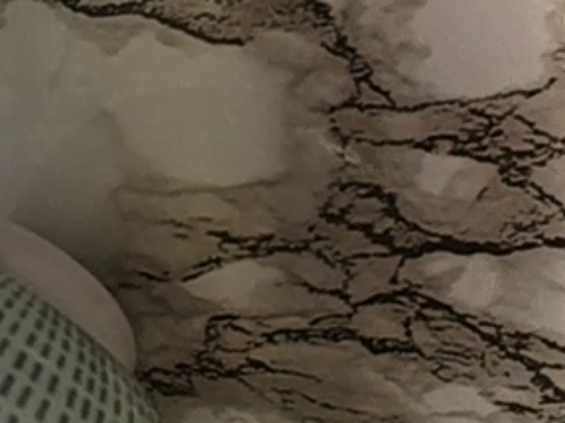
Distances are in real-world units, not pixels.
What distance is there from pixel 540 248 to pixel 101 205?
72 millimetres

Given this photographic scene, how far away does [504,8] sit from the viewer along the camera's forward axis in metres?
0.085

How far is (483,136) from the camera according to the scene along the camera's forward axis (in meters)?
0.090

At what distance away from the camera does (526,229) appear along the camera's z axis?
0.092m

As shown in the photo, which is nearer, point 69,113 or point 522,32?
point 522,32

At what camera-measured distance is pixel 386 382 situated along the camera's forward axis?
0.105 m

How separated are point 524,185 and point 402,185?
0.018m

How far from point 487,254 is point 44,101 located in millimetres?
78

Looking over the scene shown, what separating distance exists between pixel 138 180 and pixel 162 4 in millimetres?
29

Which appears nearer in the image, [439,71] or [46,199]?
[439,71]

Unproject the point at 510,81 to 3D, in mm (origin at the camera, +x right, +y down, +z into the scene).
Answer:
(32, -17, 87)

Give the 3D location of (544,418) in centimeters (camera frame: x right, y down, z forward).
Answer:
(4.2, 3.3, 9.9)

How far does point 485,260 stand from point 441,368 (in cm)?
1.9

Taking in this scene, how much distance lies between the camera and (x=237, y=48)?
0.320 feet

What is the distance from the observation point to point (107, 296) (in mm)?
110

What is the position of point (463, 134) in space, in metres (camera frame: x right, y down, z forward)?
(0.026, -0.010, 0.091)

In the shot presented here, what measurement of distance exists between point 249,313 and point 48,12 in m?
0.062

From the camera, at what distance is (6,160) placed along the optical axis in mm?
117

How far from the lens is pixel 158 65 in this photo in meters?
0.102

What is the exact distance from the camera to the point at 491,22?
8.6cm
